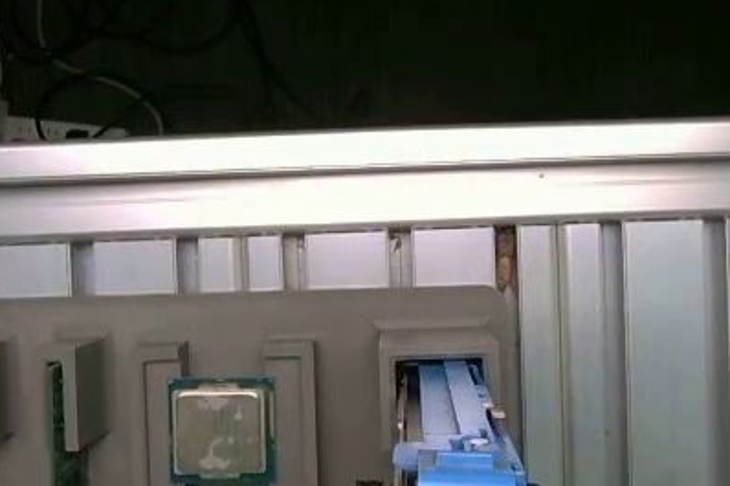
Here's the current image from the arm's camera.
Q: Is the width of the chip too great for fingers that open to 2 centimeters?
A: yep
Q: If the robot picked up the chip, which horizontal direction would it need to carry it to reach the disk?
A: right
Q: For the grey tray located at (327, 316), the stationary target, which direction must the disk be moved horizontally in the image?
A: left
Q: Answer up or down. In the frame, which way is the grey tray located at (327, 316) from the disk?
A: up
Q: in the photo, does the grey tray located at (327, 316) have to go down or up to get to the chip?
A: down
